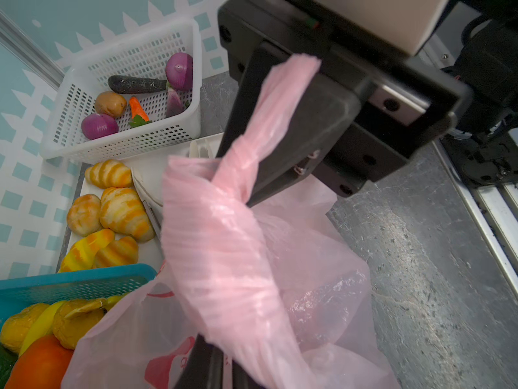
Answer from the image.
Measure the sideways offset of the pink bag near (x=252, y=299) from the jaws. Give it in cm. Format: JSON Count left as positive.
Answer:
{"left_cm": -0.7}
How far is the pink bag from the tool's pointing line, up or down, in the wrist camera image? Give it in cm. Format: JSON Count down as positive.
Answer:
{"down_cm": -4.0}
